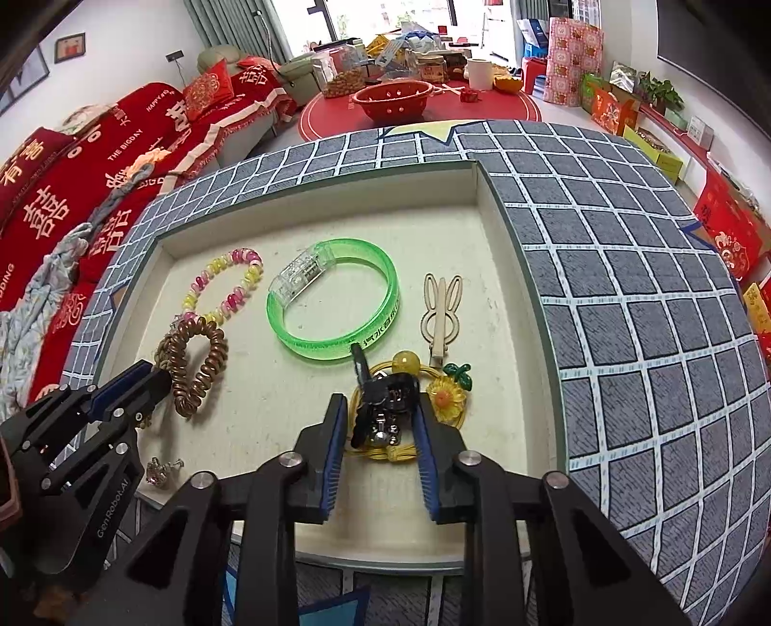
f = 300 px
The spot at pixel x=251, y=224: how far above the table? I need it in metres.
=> 0.017 m
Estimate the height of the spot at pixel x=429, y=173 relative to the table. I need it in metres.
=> 0.029 m
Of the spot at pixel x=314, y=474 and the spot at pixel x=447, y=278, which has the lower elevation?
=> the spot at pixel x=447, y=278
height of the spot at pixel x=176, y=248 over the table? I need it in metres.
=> 0.017 m
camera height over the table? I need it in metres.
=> 0.134 m
